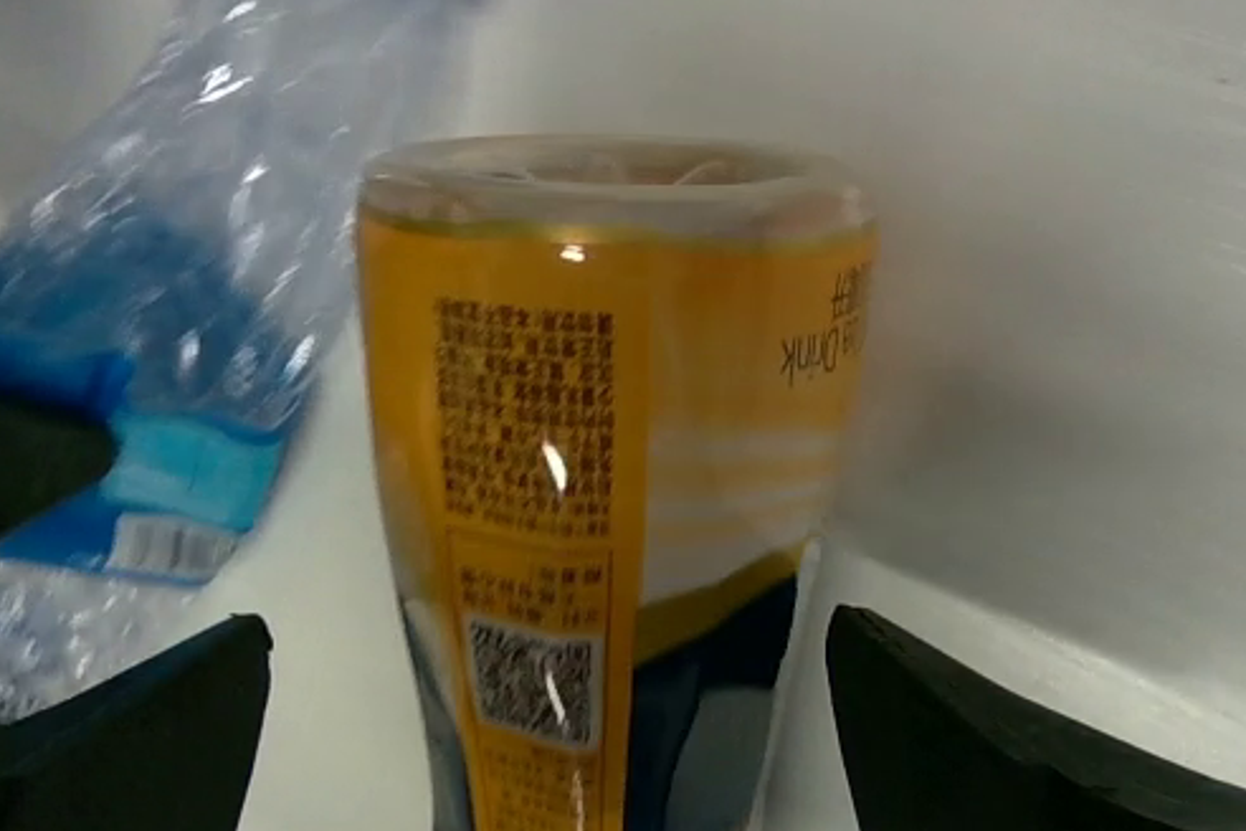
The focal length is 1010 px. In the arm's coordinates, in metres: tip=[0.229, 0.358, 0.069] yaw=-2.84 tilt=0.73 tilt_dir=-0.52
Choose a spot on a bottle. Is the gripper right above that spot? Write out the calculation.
Bottle: at (163, 295)
Going straight down, the gripper lands at: (547, 633)
Gap right in the picture: about -0.088 m
Gap up in the picture: about 0.042 m
Picture right, in the arm's axes = (cos(yaw), sin(yaw)) = (cos(-2.84), sin(-2.84)) = (-0.955, -0.297)
Picture up, in the arm's axes = (-sin(yaw), cos(yaw)) = (0.297, -0.955)
Move = gap right * picture right + gap up * picture up = -0.088 * (-0.955, -0.297) + 0.042 * (0.297, -0.955) = (0.097, -0.014) m
New position = tip + move = (0.229, 0.358) + (0.097, -0.014) = (0.326, 0.344) m
Distance to move = sqrt(0.097^2 + (-0.014)^2) = 0.098 m
Lined up (within 0.02 m)? 0.098 >= 0.02, so no
